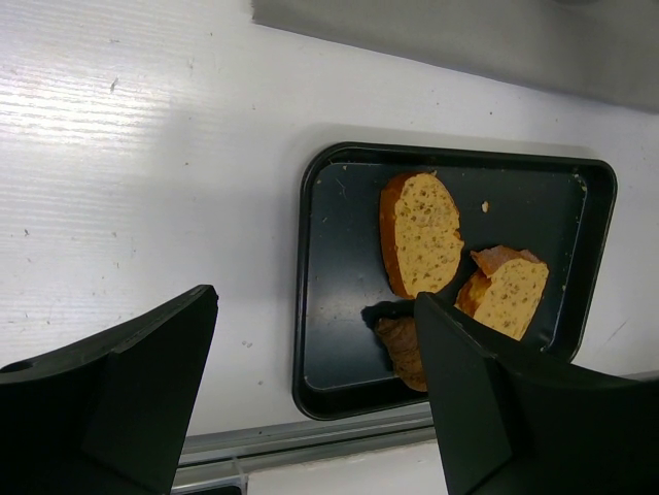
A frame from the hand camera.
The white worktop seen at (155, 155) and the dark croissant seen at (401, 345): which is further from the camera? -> The dark croissant.
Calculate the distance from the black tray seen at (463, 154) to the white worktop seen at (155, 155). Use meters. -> About 0.243 meters.
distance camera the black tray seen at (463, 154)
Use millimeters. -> About 343 millimeters.
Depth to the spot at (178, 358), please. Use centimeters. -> About 11.3 centimeters.
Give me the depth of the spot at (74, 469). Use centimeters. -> About 7.0 centimeters.
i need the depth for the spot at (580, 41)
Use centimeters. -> About 36.4 centimeters.
